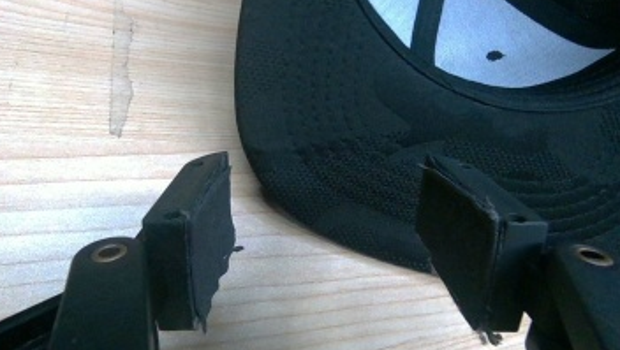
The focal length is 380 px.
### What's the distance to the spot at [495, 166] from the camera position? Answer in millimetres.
Its depth is about 175 mm.

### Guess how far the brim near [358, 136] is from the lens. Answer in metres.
Close to 0.159 m.

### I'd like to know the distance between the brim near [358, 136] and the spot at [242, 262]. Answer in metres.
They're about 0.069 m apart.

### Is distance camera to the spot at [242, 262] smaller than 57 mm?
No

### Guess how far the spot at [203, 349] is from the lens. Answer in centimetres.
Approximately 11.5 cm.

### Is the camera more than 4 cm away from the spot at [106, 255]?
Yes

